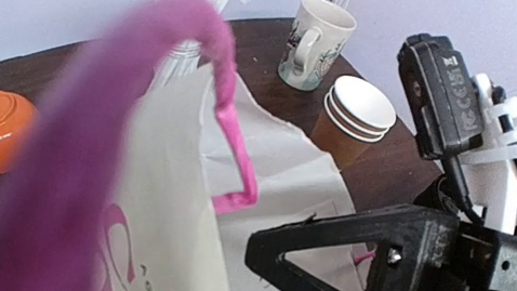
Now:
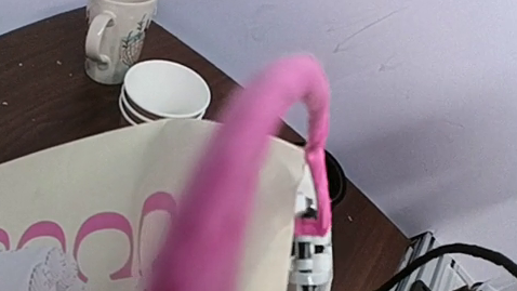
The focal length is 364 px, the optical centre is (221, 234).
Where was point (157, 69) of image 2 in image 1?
[360, 84]
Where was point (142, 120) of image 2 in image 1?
[344, 120]
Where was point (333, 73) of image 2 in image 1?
hidden
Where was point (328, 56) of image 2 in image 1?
hidden
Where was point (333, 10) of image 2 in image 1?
[489, 70]
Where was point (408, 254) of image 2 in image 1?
out of view
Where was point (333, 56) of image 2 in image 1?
hidden
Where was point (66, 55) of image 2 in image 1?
[260, 55]
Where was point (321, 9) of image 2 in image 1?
[479, 67]
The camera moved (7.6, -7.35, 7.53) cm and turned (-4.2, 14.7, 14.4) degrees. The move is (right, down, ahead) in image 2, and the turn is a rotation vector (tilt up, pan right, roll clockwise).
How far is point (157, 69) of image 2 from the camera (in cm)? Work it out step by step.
Match in image 1: (360, 84)
Lens distortion: too large to triangulate
Depth ≈ 34.4 cm
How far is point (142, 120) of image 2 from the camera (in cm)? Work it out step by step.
Match in image 1: (344, 120)
Lens distortion: too large to triangulate
Depth ≈ 32.4 cm
